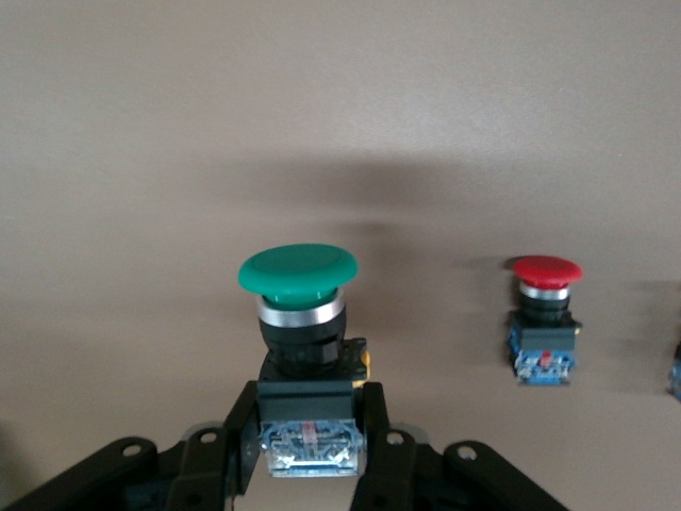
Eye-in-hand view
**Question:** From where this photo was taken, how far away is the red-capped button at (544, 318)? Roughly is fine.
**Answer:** From where the picture was taken, the red-capped button at (544, 318) is about 25 cm away.

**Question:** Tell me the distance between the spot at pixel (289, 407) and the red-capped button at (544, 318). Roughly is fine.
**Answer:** distance from the spot at pixel (289, 407) to the red-capped button at (544, 318) is roughly 18 cm

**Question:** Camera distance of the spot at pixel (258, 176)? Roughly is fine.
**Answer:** The depth at the spot at pixel (258, 176) is 28 cm.

